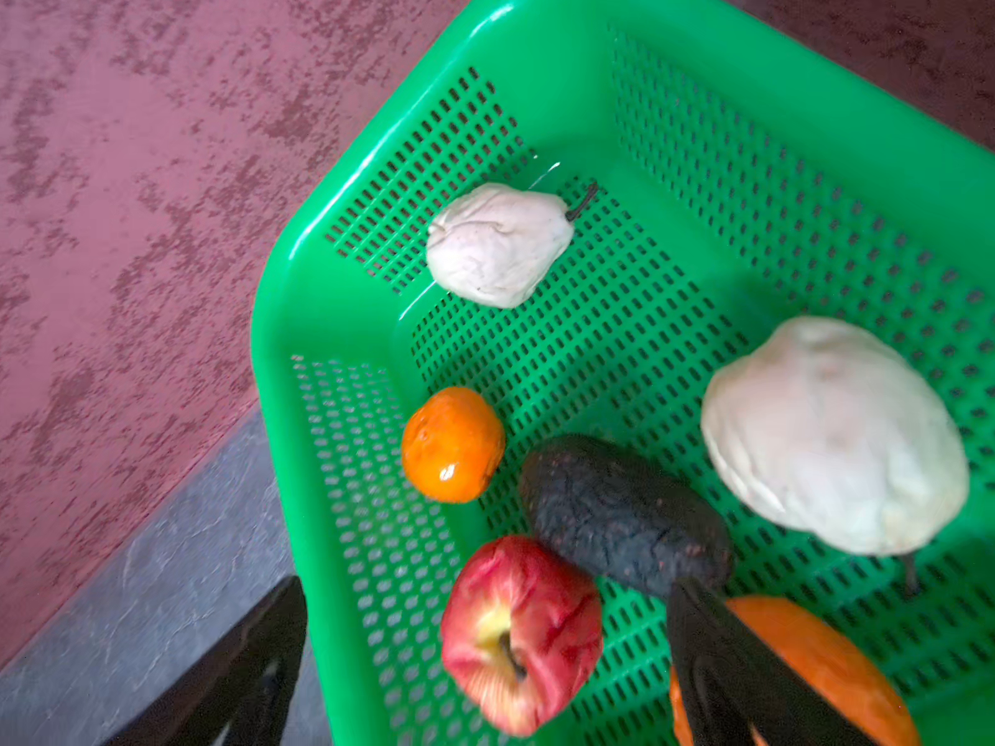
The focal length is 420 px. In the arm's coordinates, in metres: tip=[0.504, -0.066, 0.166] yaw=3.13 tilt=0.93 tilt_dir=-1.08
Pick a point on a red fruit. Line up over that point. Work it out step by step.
Red fruit: pixel (522, 620)
Spot straight below the gripper: (599, 560)
Gap right in the image ≈ -0.028 m
Gap up in the image ≈ -0.020 m
Image right, in the arm's axes = (cos(yaw), sin(yaw)) = (cos(3.13), sin(3.13)) = (-1.000, 0.012)
Image up, in the arm's axes = (-sin(yaw), cos(yaw)) = (-0.012, -1.000)
Move = gap right × image right + gap up × image up = -0.028 × (-1.000, 0.012) + (-0.020) × (-0.012, -1.000) = (0.028, 0.020) m
Target = tip + move = (0.504, -0.066) + (0.028, 0.020) = (0.532, -0.046) m
Length of the move = √(0.028² + 0.020²) = 0.034 m
Already lined up (within 0.02 m)? 0.034 ≥ 0.02, so no
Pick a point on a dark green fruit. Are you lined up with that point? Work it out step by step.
Dark green fruit: pixel (614, 514)
Spot straight below the gripper: (599, 560)
Gap right in the image ≈ 0.009 m
Gap up in the image ≈ 0.017 m
Image right, in the arm's axes = (cos(yaw), sin(yaw)) = (cos(3.13), sin(3.13)) = (-1.000, 0.012)
Image up, in the arm's axes = (-sin(yaw), cos(yaw)) = (-0.012, -1.000)
Move = gap right × image right + gap up × image up = 0.009 × (-1.000, 0.012) + 0.017 × (-0.012, -1.000) = (-0.009, -0.017) m
Target = tip + move = (0.504, -0.066) + (-0.009, -0.017) = (0.495, -0.083) m
Length of the move = √((-0.009)² + (-0.017)²) = 0.019 m
Lined up (within 0.02 m)? 0.019 < 0.02, so yes
